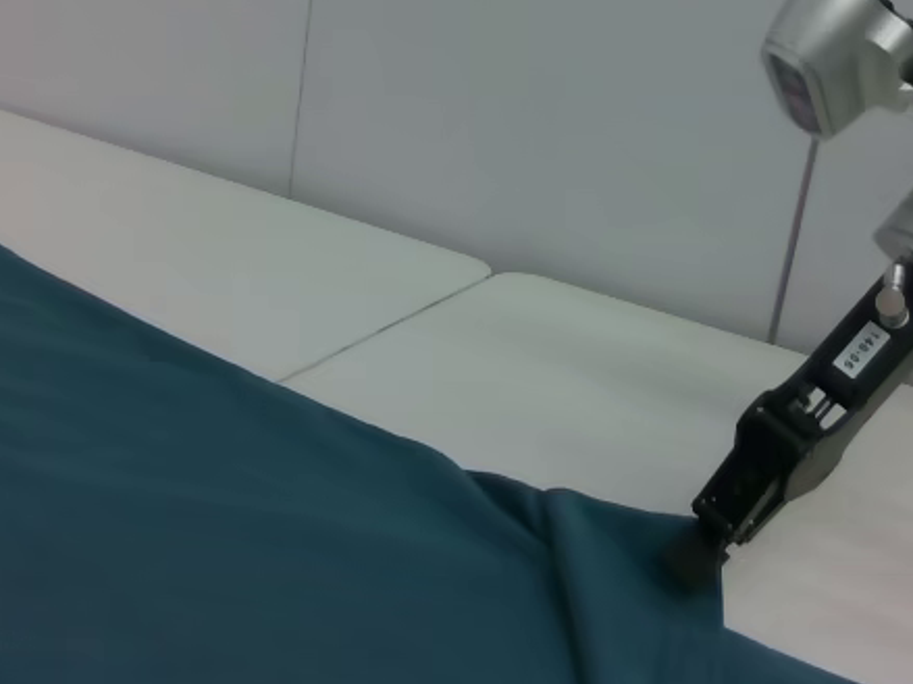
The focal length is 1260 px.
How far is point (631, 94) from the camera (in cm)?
84.1
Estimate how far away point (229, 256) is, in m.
0.815
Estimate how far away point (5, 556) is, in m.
0.460
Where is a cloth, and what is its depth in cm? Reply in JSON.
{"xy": [28, 495], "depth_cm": 50.1}
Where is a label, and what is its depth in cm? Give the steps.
Pixel: (870, 342)
Opposite edges: (842, 371), (881, 328)
Apparent size = sqrt((881 - 842)^2 + (371 - 328)^2) = 58 px
True size: about 2.1 cm
Depth = focal length * true size / apparent size = 1260 * 2.1 / 58 = 45.6 cm
